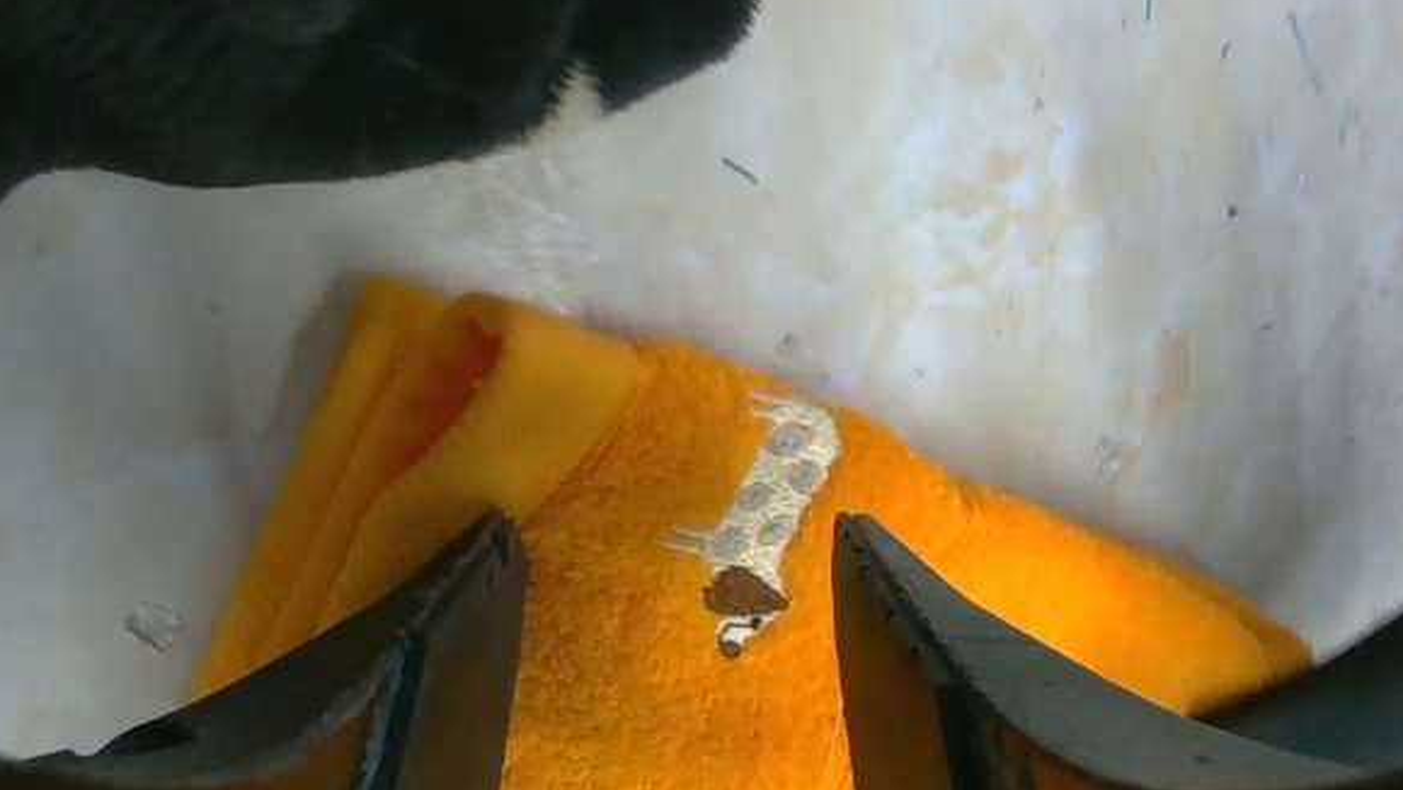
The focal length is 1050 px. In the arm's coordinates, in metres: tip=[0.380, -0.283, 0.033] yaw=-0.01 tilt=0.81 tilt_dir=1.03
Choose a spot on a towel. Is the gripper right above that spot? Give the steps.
Towel: pixel (674, 473)
Going straight down, the gripper lands at: (639, 521)
Gap right in the image ~ 0.005 m
Gap up in the image ~ 0.007 m
Image right, in the arm's axes = (cos(yaw), sin(yaw)) = (cos(-0.01), sin(-0.01)) = (1.000, -0.010)
Image up, in the arm's axes = (-sin(yaw), cos(yaw)) = (0.010, 1.000)
Move = gap right * image right + gap up * image up = 0.005 * (1.000, -0.010) + 0.007 * (0.010, 1.000) = (0.005, 0.007) m
Goal = tip + move = (0.380, -0.283) + (0.005, 0.007) = (0.385, -0.276) m
Length of the move = sqrt(0.005**2 + 0.007**2) = 0.009 m
Lined up (within 0.02 m)? 0.009 < 0.02, so yes
